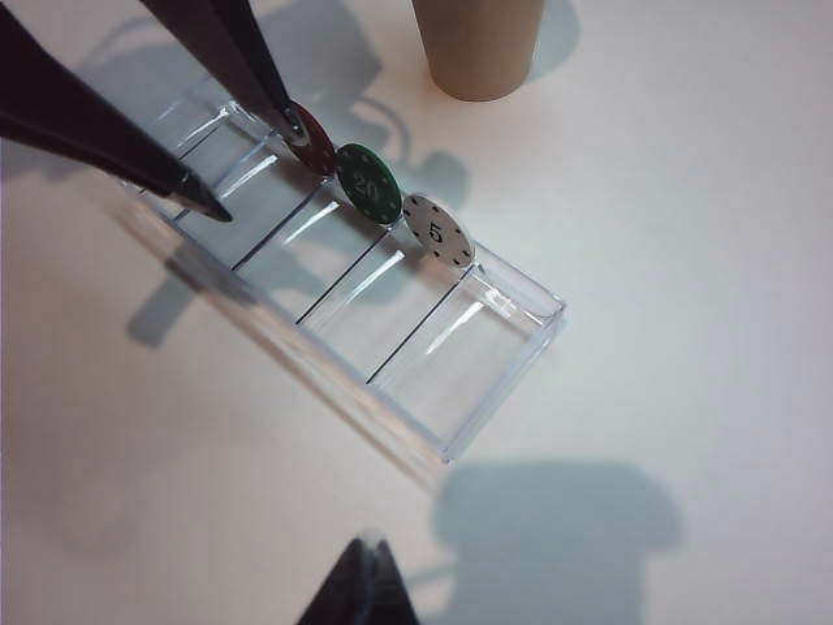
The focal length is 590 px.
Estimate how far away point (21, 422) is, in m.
0.255
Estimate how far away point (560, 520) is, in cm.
21.9
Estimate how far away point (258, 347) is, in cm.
25.8
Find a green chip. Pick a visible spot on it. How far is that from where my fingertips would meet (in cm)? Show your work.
Where the fingertips would meet: pixel (368, 541), depth ≈ 9.6 cm
Green chip: pixel (368, 182), depth ≈ 25.7 cm
Ahead = object depth - fingertip depth = 25.7 - 9.6 = 16.1 cm
Right of the fingertips ≈ -1.5 cm
Down from the fingertips ≈ -9.3 cm
Straight-line distance = √(ahead² + right² + down²) = √(16.1² + (-1.5)² + (-9.3)²) = 18.7 cm
